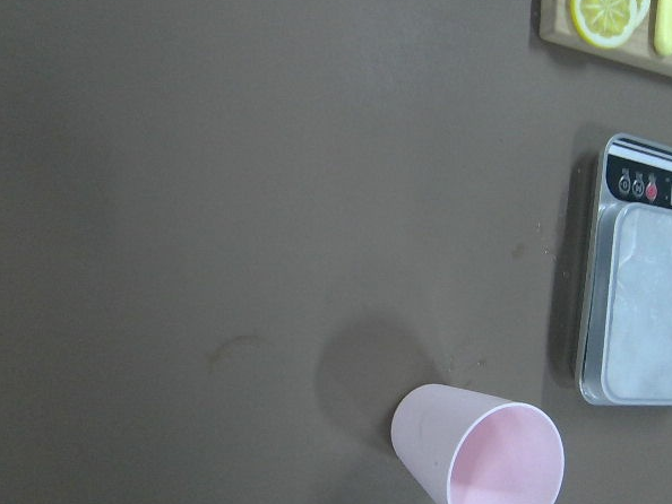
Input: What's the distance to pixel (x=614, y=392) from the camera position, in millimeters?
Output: Pixel (x=614, y=392) lies at roughly 368 mm from the camera.
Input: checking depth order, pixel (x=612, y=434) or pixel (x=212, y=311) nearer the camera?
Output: Checking pixel (x=612, y=434) against pixel (x=212, y=311), the one with less depth is pixel (x=212, y=311).
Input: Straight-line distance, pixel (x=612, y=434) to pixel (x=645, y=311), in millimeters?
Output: Pixel (x=645, y=311) lies at a distance from pixel (x=612, y=434) of about 114 mm.
